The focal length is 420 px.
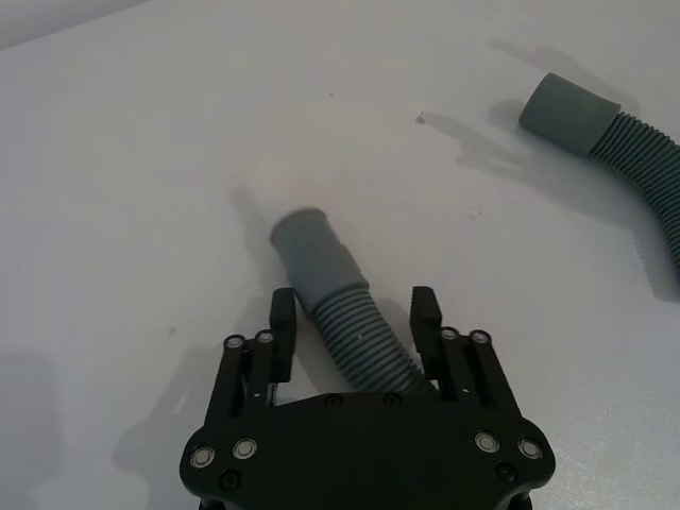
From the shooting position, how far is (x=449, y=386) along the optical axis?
0.126 meters

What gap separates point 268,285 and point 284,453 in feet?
0.302

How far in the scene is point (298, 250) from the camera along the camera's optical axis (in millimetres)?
163

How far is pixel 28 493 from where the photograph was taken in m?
0.134

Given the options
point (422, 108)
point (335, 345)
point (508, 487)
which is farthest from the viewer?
point (422, 108)

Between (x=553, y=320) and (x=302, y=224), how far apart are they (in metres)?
0.108

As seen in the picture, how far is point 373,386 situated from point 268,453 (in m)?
0.056

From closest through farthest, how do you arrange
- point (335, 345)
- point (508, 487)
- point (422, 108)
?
point (508, 487) < point (335, 345) < point (422, 108)

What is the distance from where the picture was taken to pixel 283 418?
102 millimetres

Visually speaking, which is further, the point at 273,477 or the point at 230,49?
the point at 230,49

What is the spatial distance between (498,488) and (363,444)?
3.0 centimetres

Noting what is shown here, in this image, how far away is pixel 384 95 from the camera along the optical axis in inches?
8.67

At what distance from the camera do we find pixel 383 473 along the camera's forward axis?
0.089 m

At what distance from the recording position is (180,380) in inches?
6.19

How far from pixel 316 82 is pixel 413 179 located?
80mm

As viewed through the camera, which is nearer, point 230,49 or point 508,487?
point 508,487

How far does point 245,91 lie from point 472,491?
0.210m

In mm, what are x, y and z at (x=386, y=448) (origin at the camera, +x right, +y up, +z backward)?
(11, -43, -94)

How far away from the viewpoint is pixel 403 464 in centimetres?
9.1

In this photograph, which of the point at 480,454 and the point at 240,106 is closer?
the point at 480,454

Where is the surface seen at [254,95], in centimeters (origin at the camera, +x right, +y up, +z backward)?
(-4.5, 8.6, -22.3)

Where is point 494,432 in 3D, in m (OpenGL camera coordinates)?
(0.036, -0.041, -0.098)

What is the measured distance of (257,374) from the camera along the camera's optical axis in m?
0.128
